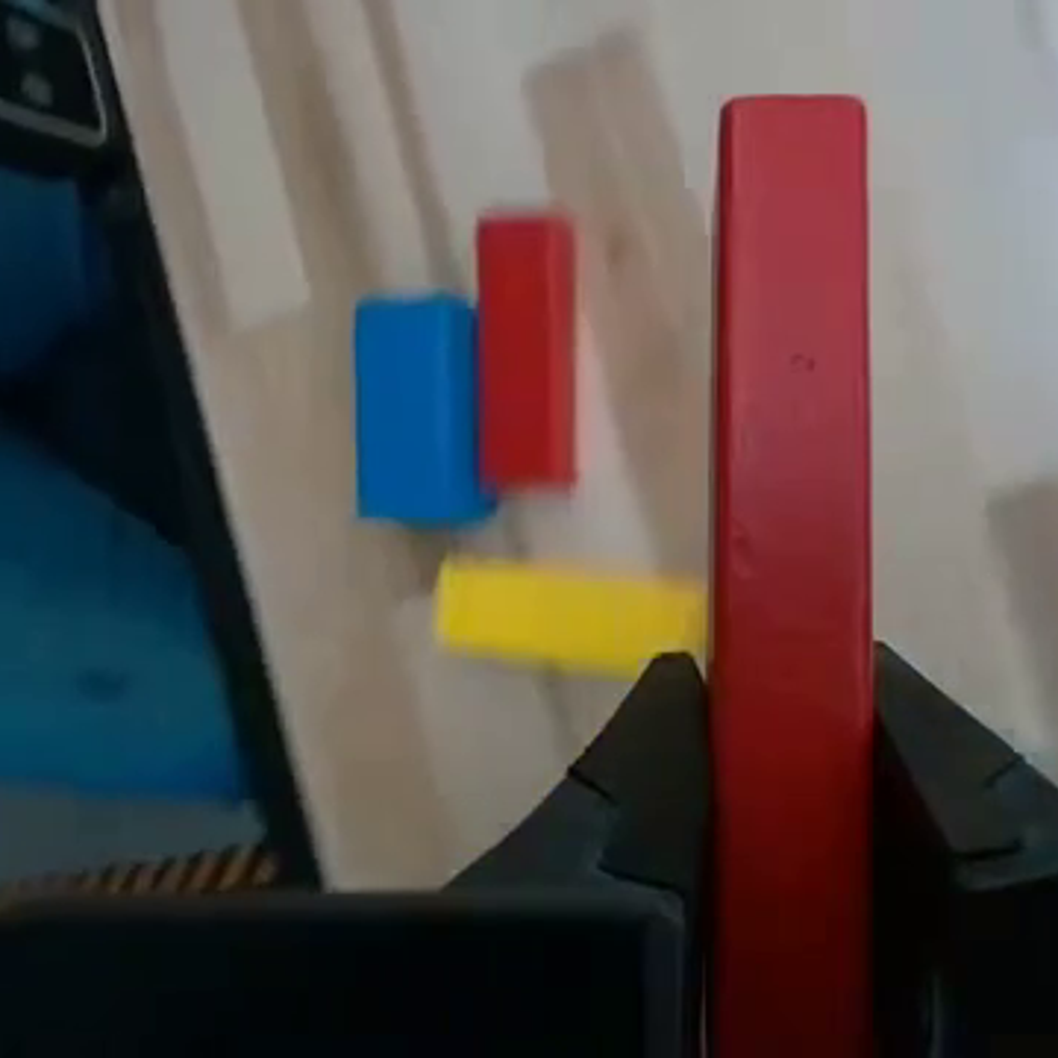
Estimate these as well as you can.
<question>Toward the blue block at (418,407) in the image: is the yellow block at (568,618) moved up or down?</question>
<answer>up</answer>
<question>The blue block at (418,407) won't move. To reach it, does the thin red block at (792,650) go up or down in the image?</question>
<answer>up</answer>
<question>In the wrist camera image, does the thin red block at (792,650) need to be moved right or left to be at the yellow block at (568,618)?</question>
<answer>left</answer>
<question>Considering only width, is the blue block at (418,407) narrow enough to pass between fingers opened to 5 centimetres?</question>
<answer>yes</answer>
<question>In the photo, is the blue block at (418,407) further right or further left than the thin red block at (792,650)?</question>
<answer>left</answer>
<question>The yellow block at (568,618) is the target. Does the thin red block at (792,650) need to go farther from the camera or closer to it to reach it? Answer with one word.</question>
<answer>farther</answer>
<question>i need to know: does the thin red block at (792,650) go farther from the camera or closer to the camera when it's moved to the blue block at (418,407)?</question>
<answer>farther</answer>
